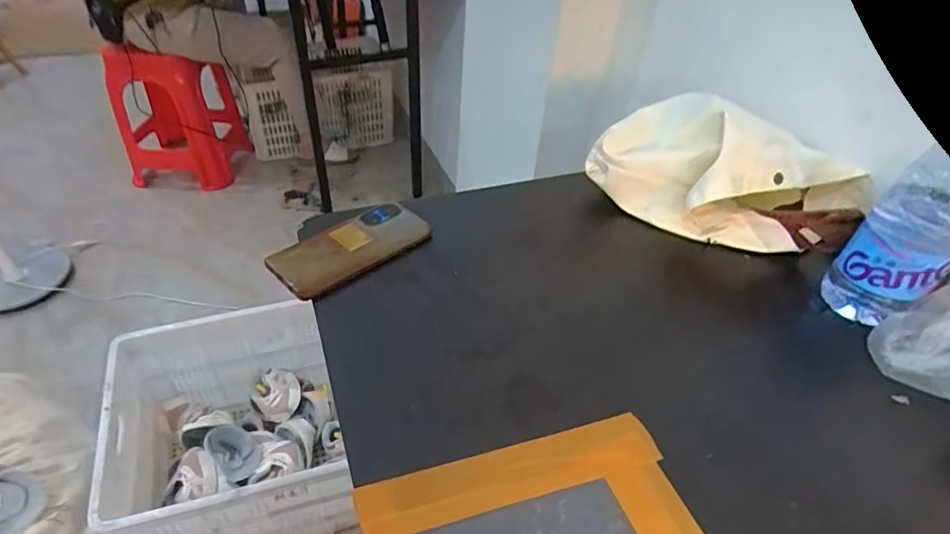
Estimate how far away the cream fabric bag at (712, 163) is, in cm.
56.8
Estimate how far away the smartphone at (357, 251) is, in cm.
53.9
